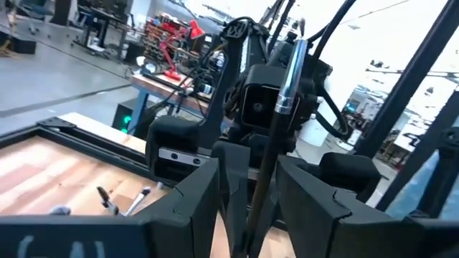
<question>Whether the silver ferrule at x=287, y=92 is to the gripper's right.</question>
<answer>yes</answer>
